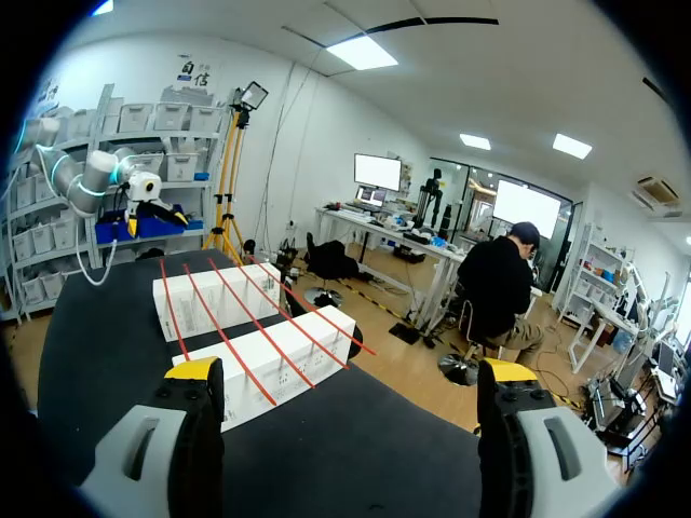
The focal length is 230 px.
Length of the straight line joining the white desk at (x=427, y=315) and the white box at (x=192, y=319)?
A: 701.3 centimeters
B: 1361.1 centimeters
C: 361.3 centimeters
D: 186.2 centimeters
D

